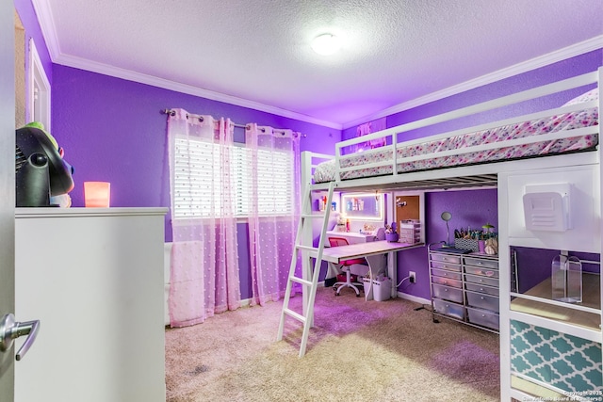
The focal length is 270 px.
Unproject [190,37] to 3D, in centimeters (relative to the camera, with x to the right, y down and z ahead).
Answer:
(-90, -133, 219)

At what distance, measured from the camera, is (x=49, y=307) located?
0.95 metres

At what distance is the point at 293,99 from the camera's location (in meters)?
3.47

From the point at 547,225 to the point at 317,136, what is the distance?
3.37 meters

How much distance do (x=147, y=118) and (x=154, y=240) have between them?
2257 millimetres

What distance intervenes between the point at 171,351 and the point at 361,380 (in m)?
1.63

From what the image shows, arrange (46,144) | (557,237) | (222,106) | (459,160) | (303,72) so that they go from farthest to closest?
(222,106)
(303,72)
(459,160)
(557,237)
(46,144)

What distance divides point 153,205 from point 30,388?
2.17 m

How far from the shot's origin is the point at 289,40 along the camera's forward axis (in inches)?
88.0

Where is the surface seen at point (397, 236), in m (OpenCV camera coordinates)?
(1.23, 0.46, 3.47)

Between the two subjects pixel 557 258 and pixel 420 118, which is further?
pixel 420 118

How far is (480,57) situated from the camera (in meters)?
2.52

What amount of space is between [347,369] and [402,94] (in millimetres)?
3051

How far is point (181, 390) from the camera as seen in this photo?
6.15ft

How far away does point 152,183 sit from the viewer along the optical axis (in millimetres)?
2898

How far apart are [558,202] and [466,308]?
74.8 inches

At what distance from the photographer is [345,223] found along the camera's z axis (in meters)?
4.51

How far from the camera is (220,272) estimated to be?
10.5 feet

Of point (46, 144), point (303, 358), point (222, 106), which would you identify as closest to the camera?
point (46, 144)

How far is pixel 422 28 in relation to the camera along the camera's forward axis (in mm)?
2105

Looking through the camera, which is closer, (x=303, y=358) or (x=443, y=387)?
(x=443, y=387)

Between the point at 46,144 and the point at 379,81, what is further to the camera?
the point at 379,81

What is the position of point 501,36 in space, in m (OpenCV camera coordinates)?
(1.62, -1.34, 2.19)
